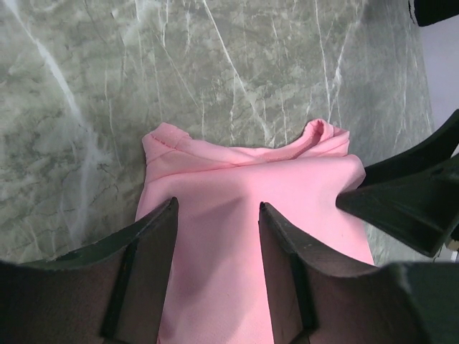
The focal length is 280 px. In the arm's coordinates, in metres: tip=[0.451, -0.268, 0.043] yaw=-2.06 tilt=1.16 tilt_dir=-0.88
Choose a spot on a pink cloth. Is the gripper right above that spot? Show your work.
Pink cloth: pixel (216, 304)
Where the gripper would land: (197, 207)
Gap right in the picture ≈ 0.016 m
Gap up in the picture ≈ -0.058 m
Picture right, in the arm's axes = (cos(yaw), sin(yaw)) = (cos(-2.06), sin(-2.06)) = (-0.470, -0.883)
Picture up, in the arm's axes = (-sin(yaw), cos(yaw)) = (0.883, -0.470)
Move = gap right · picture right + gap up · picture up = 0.016 · (-0.470, -0.883) + (-0.058) · (0.883, -0.470) = (-0.059, 0.013) m
Target = tip + move = (0.451, -0.268) + (-0.059, 0.013) = (0.392, -0.255) m
Length of the move = √((-0.059)² + 0.013²) = 0.060 m
Lined up (within 0.02 m)? 0.060 ≥ 0.02, so no
